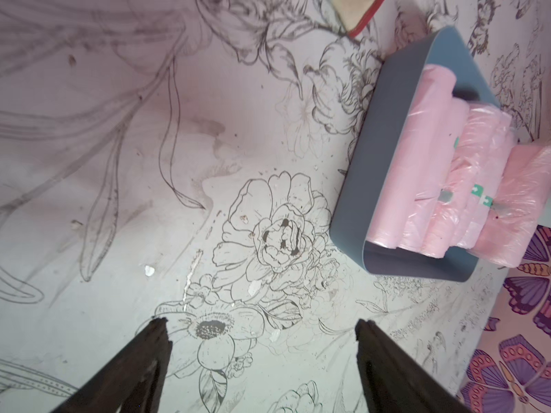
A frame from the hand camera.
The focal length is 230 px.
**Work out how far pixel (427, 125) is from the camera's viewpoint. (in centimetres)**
17.6 centimetres.

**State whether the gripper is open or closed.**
The gripper is open.

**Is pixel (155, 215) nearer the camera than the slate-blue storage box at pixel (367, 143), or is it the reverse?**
Pixel (155, 215).

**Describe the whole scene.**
A blue-grey box holding several pink rolls sits on a white surface decorated with black line drawings of flowers and leaves. Two dark gripper fingers reach in from the bottom edge, and part of a red-edged object shows at the top. Pink fabric or paper with purple butterflies is visible at the lower right.

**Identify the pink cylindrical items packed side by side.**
They look like rolls of thin pink plastic bags.

